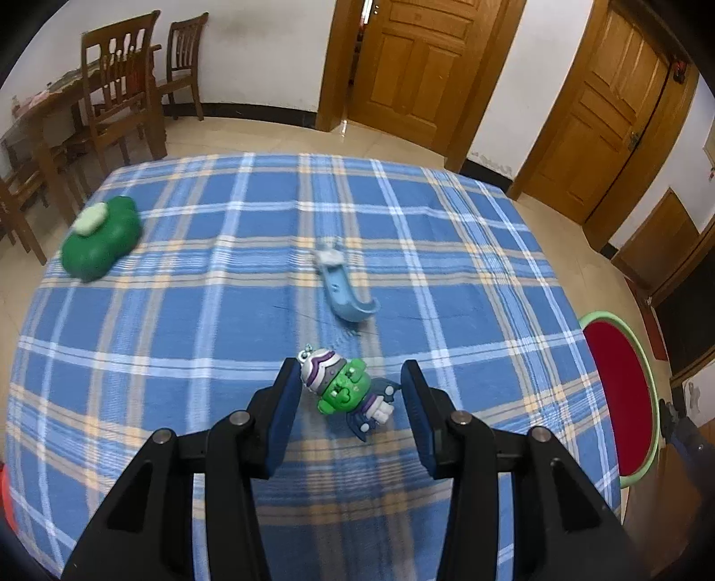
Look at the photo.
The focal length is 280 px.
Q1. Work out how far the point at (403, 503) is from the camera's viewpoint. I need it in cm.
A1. The point at (403, 503) sits 11.8 centimeters from the camera.

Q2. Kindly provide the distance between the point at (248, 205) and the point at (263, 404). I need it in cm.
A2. A straight line from the point at (248, 205) to the point at (263, 404) would be 20.0 centimeters long.

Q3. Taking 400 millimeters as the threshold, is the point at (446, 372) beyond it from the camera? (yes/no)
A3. No

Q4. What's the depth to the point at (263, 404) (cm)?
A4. In camera coordinates, the point at (263, 404) has a depth of 8.4 centimeters.

